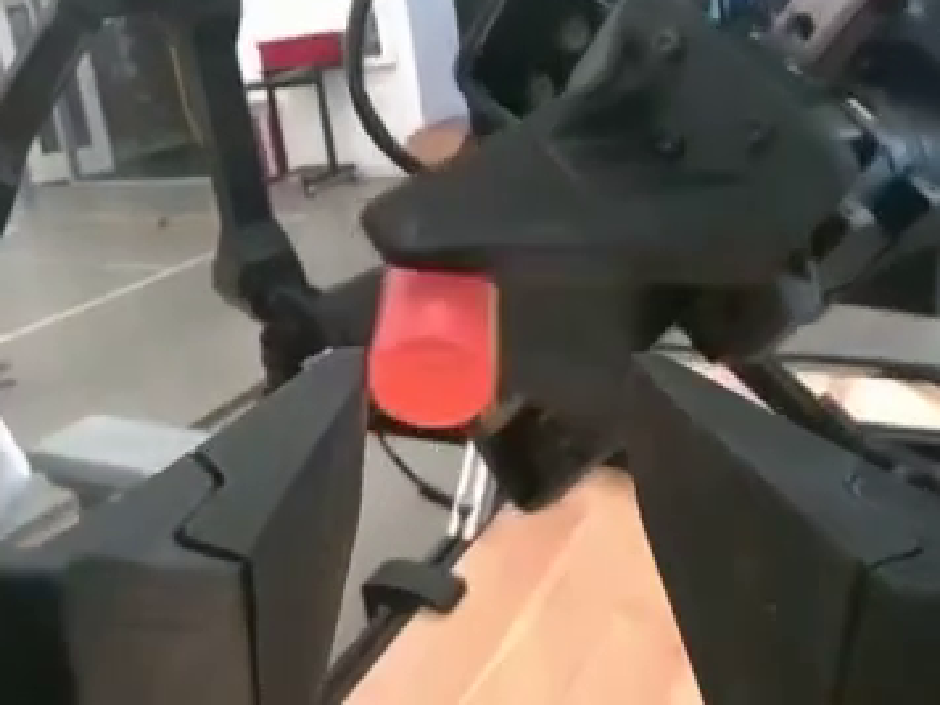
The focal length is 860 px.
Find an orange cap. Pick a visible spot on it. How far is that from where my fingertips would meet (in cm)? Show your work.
Where the fingertips would meet: pixel (515, 380), depth ≈ 10.9 cm
Orange cap: pixel (434, 326), depth ≈ 12.7 cm
Ahead = object depth − fingertip depth = 12.7 − 10.9 = 1.8 cm
Right of the fingertips ≈ -1.0 cm
Down from the fingertips ≈ -0.5 cm
Straight-line distance = √(ahead² + right² + down²) = √(1.8² + (-1.0)² + (-0.5)²) = 2.1 cm
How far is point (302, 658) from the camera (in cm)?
7.9
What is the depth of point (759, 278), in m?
0.157
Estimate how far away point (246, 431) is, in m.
0.080
